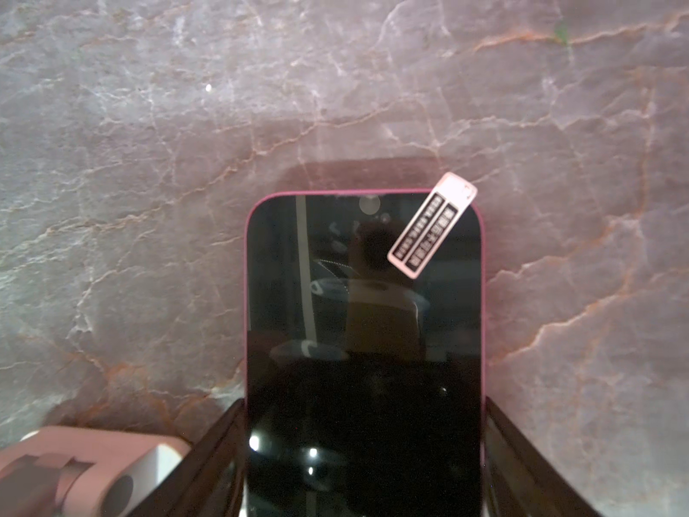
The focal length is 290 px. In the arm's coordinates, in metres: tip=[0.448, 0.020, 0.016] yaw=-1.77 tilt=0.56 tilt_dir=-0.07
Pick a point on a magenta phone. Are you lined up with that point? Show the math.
Magenta phone: at (325, 435)
Spot straight below the gripper: (352, 417)
Error right in the picture ≈ -0.007 m
Error up in the picture ≈ 0.000 m
Picture right, in the arm's axes = (cos(yaw), sin(yaw)) = (cos(-1.77), sin(-1.77)) = (-0.198, -0.980)
Picture up, in the arm's axes = (-sin(yaw), cos(yaw)) = (0.980, -0.198)
Move = error right × picture right + error up × picture up = -0.007 × (-0.198, -0.980) + 0.000 × (0.980, -0.198) = (0.001, 0.007) m
Target = tip + move = (0.448, 0.020) + (0.001, 0.007) = (0.449, 0.027) m
Distance to move = √(0.001² + 0.007²) = 0.007 m
Lined up (within 0.02 m)? 0.007 < 0.02, so yes
